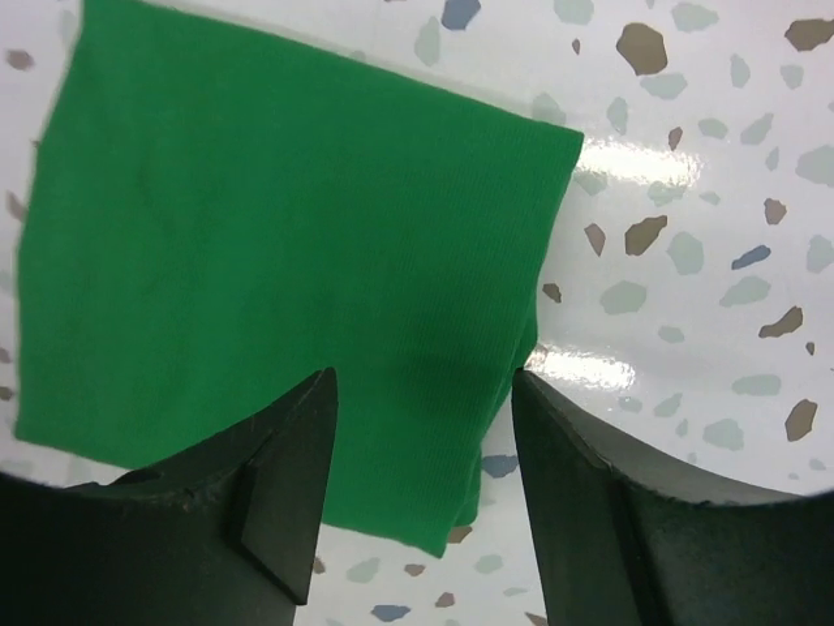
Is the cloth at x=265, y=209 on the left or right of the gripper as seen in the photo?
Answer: left
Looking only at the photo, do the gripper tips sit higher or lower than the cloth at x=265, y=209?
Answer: lower
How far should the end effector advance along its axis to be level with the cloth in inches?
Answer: 3.0
